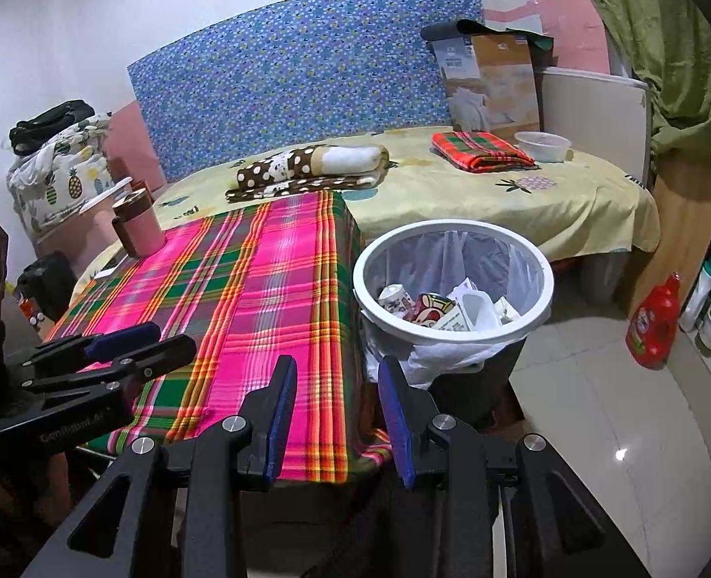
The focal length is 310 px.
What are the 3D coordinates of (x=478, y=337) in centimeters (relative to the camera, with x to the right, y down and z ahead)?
(10.7, 4.2, 25.1)

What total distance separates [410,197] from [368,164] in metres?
0.17

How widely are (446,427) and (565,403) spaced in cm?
81.7

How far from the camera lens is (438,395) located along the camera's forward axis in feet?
1.04

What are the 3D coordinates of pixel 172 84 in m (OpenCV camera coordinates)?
(-0.936, -1.084, 1.143)

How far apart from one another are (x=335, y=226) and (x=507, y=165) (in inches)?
25.50

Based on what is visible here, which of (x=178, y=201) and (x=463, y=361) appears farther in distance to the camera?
(x=178, y=201)

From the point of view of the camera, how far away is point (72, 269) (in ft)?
3.05

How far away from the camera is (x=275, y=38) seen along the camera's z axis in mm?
1089

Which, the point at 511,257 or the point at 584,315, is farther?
the point at 584,315

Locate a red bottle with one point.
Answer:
[654,322]

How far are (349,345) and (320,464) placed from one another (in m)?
0.13

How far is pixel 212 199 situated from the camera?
1.00 meters

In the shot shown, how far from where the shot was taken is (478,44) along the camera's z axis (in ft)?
2.67

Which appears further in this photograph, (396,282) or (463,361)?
(396,282)

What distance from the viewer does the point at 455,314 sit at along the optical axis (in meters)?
0.30

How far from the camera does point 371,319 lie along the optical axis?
0.31 metres

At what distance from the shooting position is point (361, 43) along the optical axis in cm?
113.6
